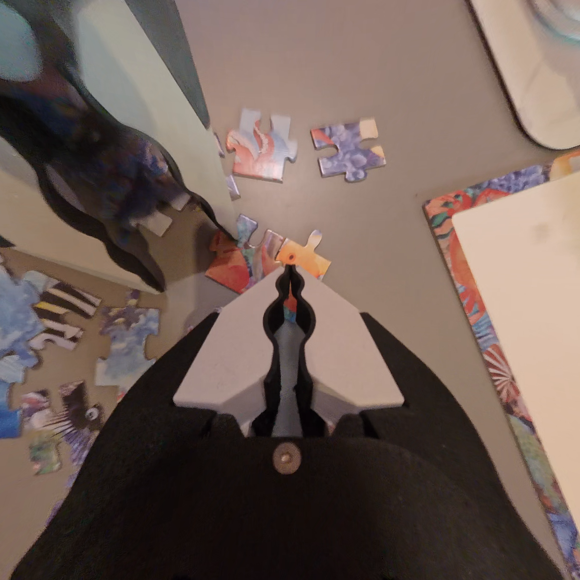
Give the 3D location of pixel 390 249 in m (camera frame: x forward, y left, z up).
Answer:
(0.167, -0.069, 0.028)

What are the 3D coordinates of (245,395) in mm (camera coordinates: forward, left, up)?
(66, 12, -29)

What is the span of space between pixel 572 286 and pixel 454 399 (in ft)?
0.630

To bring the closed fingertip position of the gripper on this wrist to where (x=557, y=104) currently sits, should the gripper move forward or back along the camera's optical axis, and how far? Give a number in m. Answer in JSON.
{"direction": "forward", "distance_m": 0.028}

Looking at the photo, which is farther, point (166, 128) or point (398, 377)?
point (166, 128)

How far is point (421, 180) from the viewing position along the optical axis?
0.173 meters

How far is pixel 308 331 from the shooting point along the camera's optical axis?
0.103 meters

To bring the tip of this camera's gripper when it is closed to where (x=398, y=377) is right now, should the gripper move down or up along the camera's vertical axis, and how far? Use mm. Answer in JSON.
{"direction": "down", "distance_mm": 40}

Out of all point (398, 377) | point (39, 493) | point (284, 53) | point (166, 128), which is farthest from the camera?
point (284, 53)

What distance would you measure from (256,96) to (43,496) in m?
0.279

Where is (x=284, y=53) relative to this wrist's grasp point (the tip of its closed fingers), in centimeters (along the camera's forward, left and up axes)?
(2.0, 0.4, 15.3)

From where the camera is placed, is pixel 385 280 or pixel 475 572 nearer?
pixel 475 572

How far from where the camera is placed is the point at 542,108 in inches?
7.06

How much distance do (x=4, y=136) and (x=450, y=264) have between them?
219mm

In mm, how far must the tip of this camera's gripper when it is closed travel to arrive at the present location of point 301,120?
105

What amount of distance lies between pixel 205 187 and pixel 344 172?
0.100 metres

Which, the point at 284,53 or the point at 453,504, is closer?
the point at 453,504

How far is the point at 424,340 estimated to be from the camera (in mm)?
162

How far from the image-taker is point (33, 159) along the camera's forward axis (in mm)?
80

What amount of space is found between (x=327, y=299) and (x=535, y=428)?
0.594 ft

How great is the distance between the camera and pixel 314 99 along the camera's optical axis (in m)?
0.171

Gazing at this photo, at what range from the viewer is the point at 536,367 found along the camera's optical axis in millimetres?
165

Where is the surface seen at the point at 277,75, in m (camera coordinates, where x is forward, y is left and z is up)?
(0.170, 0.009, 0.150)

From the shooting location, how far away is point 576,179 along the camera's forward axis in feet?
0.588

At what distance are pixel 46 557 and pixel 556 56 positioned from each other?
356 millimetres

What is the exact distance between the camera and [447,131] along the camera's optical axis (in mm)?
176

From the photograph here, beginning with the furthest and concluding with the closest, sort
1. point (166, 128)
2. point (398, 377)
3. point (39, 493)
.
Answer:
point (39, 493), point (166, 128), point (398, 377)
